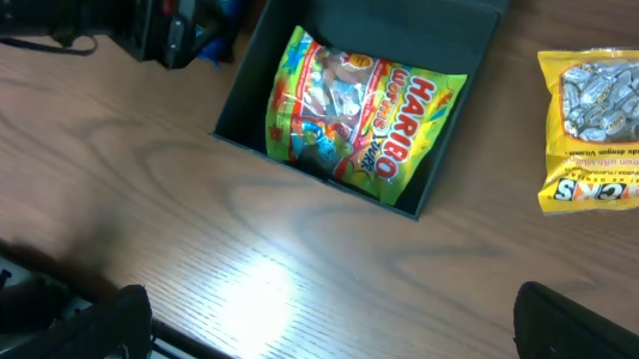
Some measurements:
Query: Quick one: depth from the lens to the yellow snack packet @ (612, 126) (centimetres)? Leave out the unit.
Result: 31.1
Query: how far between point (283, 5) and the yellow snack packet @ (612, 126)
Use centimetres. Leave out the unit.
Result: 30.8
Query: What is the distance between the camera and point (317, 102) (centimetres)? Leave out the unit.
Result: 38.7
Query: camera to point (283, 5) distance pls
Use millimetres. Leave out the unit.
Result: 371
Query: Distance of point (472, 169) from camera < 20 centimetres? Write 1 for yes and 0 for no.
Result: 0
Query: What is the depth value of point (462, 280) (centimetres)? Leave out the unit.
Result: 36.6
